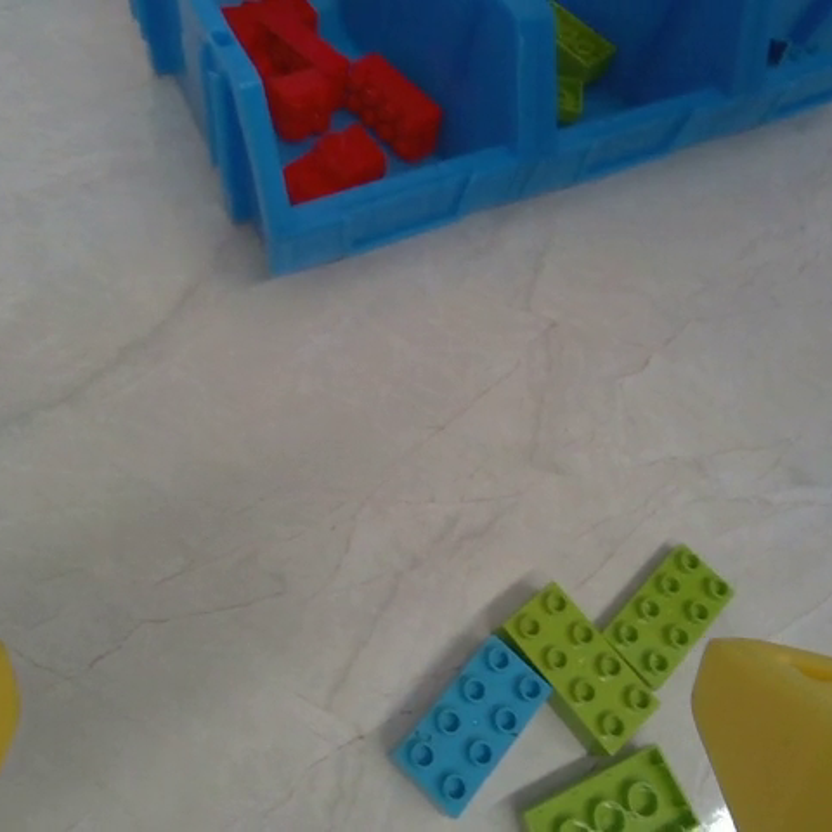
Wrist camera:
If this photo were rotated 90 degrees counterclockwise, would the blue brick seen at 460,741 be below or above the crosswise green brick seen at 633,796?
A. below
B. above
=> A
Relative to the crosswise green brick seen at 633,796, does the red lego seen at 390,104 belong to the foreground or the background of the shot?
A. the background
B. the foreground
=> A
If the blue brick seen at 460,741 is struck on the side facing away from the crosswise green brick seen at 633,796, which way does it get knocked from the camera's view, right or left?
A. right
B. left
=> A
